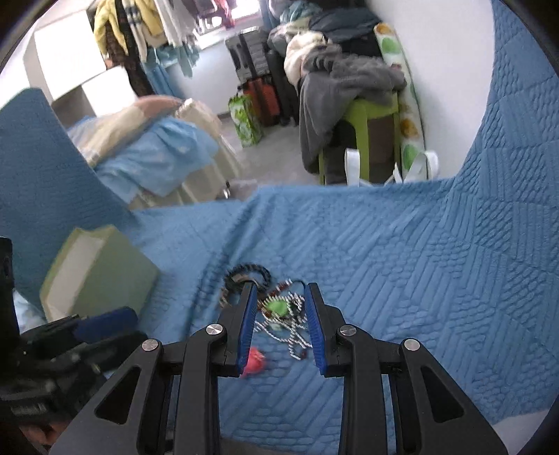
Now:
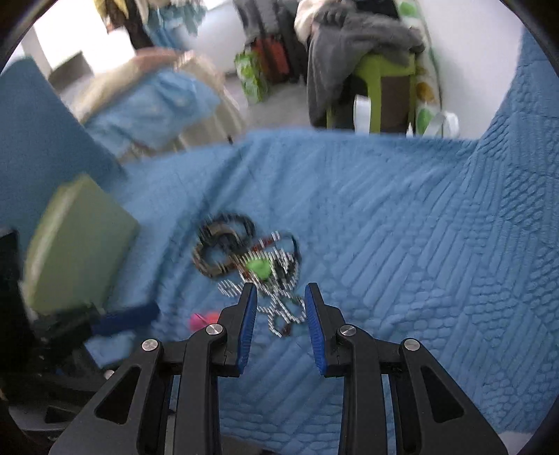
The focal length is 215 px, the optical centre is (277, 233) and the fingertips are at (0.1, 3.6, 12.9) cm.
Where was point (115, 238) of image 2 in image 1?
[139, 282]
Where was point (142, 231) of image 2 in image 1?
[163, 277]
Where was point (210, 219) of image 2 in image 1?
[231, 270]
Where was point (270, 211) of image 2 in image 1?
[281, 260]
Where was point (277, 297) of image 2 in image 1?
[294, 330]
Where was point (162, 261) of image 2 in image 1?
[189, 305]
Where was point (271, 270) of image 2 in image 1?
[288, 308]
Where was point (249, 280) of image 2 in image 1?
[272, 319]
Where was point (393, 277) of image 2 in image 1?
[384, 306]
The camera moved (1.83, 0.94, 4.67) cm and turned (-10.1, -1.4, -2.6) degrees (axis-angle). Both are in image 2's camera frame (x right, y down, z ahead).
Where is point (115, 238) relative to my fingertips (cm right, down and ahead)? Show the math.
Same point in image 1: (139, 282)
Lens distortion: too large to triangulate
Depth by eye: about 22.3 cm
Right of the camera: about -21.4 cm
Down from the camera: about 0.6 cm
From the fingertips = (right, down, depth) - fingertips = (-21.4, 0.6, 22.3) - (0.1, 3.6, 12.9) = (-21.5, -3.0, 9.4) cm
Between the fingers? no
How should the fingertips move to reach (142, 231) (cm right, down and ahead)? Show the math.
Same point in image 1: (163, 277)
Lens distortion: too large to triangulate
Depth by eye: about 25.2 cm
Right of the camera: about -18.4 cm
Down from the camera: about -0.3 cm
From the fingertips = (right, down, depth) - fingertips = (-18.4, -0.3, 25.2) - (0.1, 3.6, 12.9) = (-18.5, -3.9, 12.3) cm
Between the fingers? no
